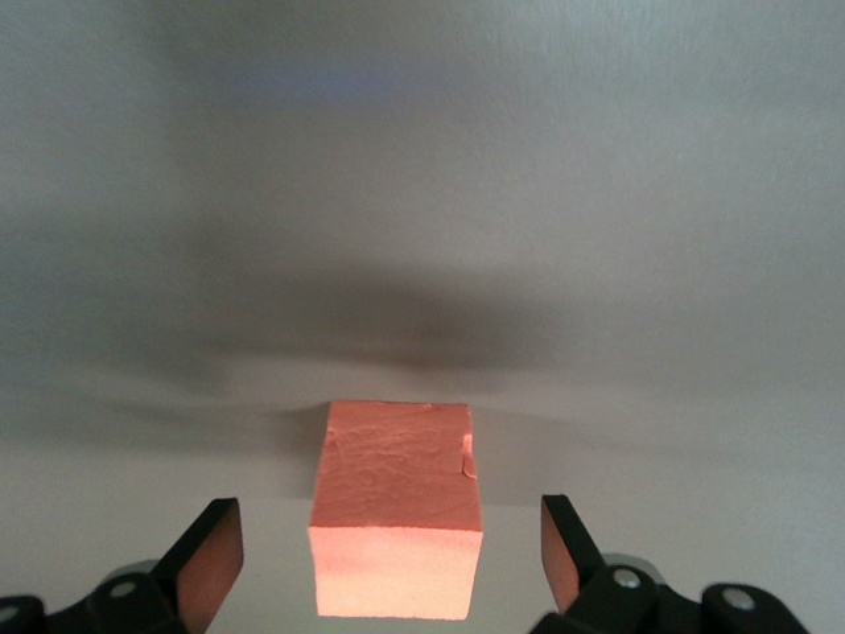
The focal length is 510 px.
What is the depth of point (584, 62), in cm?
13.8
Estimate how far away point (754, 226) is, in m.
0.17
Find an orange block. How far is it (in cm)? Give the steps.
Pixel: (394, 531)
Edge pixels: (314, 507), (481, 512)
Size in the image = √((481 − 314)² + (512 − 507)²) = 167 px
True size ≈ 5.2 cm
Distance = focal length × true size / size in the image = 510 × 5.2 / 167 = 15.9 cm
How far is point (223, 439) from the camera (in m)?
0.22
